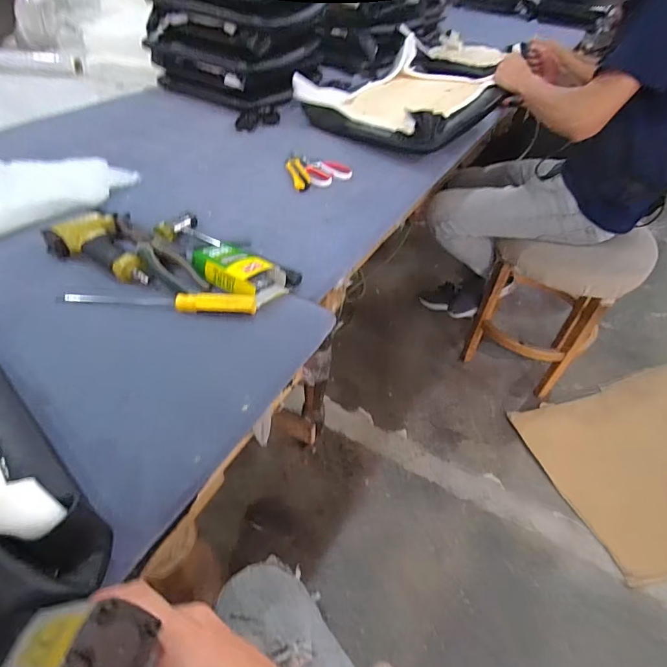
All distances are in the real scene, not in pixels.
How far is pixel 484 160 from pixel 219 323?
73.87 inches

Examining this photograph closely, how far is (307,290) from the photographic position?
70.3 centimetres

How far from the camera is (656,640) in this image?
40.54 inches

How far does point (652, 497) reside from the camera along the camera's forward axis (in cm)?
150.4

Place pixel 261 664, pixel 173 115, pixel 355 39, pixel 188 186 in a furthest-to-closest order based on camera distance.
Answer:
1. pixel 355 39
2. pixel 173 115
3. pixel 188 186
4. pixel 261 664

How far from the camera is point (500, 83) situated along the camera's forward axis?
121.9cm

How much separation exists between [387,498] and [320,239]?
78.3 centimetres

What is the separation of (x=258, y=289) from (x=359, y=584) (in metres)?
0.817

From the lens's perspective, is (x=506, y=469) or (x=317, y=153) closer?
(x=317, y=153)

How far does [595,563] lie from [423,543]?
466 millimetres

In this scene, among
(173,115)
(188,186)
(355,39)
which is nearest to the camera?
(188,186)

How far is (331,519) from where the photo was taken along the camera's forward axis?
117.3 centimetres

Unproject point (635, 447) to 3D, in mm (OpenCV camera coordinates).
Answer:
(1093, 413, 1536)

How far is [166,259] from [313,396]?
54.4cm

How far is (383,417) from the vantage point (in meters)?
1.391

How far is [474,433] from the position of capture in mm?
1363

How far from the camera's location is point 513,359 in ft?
5.014

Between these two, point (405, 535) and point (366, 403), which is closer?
point (405, 535)

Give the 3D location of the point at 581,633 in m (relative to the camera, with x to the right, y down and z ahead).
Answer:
(0.600, 0.725, 1.026)

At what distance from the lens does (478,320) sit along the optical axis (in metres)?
1.500

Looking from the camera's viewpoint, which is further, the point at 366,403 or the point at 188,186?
the point at 366,403

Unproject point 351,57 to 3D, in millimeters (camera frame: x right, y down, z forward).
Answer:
(73, -1127, 1737)

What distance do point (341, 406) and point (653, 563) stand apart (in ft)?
4.113
